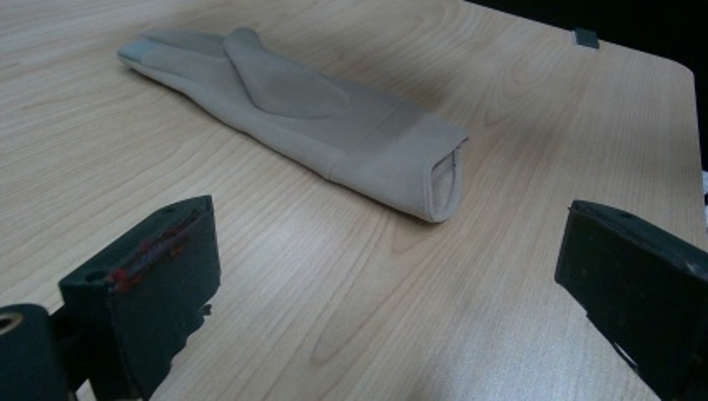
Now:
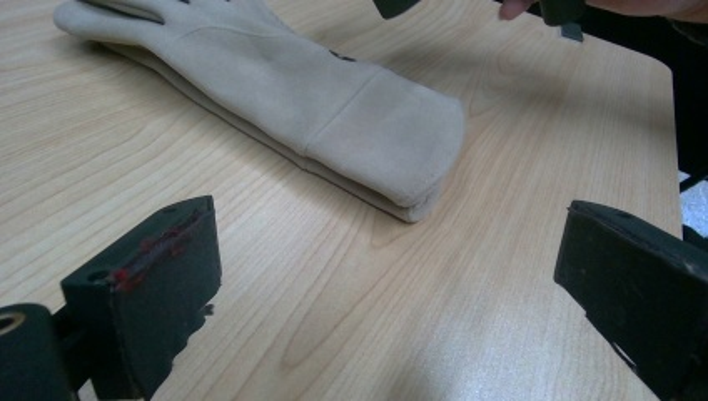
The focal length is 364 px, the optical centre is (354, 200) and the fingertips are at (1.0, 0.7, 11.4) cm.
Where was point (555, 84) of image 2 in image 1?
[570, 91]
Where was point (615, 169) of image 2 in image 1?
[634, 173]
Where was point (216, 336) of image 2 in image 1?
[250, 335]
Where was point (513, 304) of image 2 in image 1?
[532, 305]
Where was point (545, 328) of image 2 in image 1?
[565, 328]
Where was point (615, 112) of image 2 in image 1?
[633, 117]
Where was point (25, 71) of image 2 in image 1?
[76, 100]
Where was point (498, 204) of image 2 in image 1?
[515, 209]
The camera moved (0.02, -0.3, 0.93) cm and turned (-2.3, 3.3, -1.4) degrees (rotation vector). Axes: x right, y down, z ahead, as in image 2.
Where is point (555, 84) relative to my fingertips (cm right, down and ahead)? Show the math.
Match in image 1: (570, 91)
Lens distortion: small
Corrected for the turn = (570, 91) rotated by (2.3, -3.3, 1.4) degrees = (548, 84)
Parallax in x = 548 − 555 = -7 px, too small to triangulate
Depth ≈ 28.3 cm
Right of the camera ≈ 15.8 cm
Down from the camera ≈ -9.2 cm
From the fingertips = (right, down, depth) − fingertips = (15.8, -9.2, 28.3) − (1.0, 0.7, 11.4) = (14.8, -9.9, 16.9) cm
Between the fingers? no
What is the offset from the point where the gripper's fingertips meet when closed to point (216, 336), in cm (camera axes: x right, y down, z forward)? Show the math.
Match in image 1: (250, 335)
Lens distortion: small
Corrected for the turn = (250, 335) rotated by (2.3, -3.3, 1.4) degrees = (225, 318)
Parallax in y = 318 − 336 = -18 px
Pixels from centre = 318 − 200 = 118 px
Depth = (focal length × move down − pixels from centre × move ahead) / parallax = (364 × (-0.3) − 118 × 0.93) / (-18) = (-109.2 − 109.74) / (-18) = -218.94 / (-18) = 12.2 cm
Right of the camera = (x − centre x) × depth / focal length = (216 − 354) × 12.2 / 364 = -4.6 cm
Down from the camera = (y − centre y) × depth / focal length = (336 − 200) × 12.2 / 364 = 4.6 cm
From the fingertips = (right, down, depth) − fingertips = (-4.6, 4.6, 12.2) − (1.0, 0.7, 11.4) = (-5.6, 3.9, 0.8) cm
Between the fingers? no
